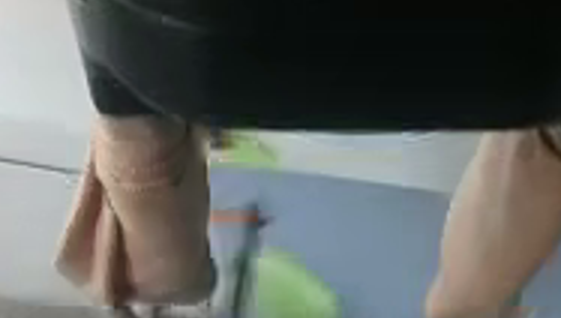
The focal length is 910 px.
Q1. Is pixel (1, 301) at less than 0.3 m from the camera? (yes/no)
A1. No.

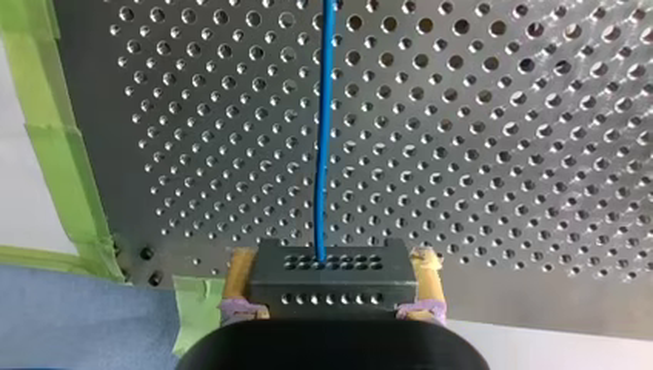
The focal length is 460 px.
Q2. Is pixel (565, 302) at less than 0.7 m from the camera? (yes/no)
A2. Yes.

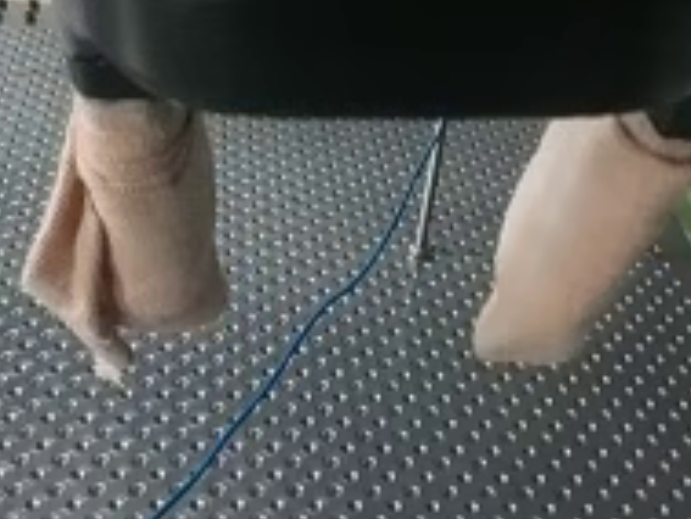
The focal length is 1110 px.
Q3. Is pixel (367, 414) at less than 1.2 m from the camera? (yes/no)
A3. Yes.

